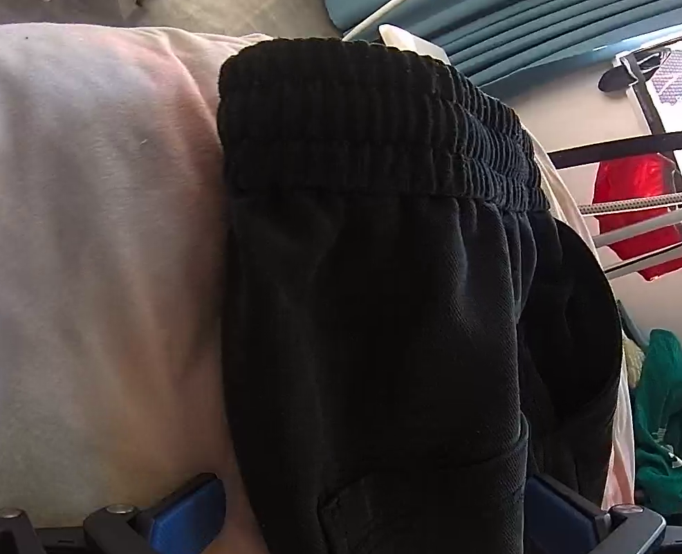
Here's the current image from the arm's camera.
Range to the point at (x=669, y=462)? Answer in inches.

I'd estimate 49.7 inches.

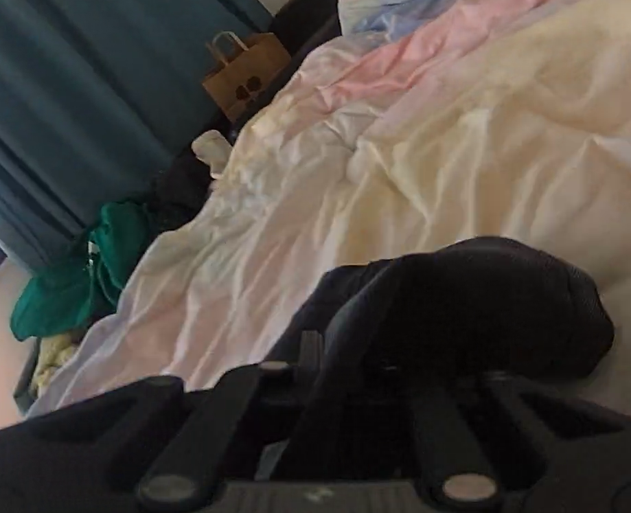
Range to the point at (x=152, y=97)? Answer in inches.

I'd estimate 65.2 inches.

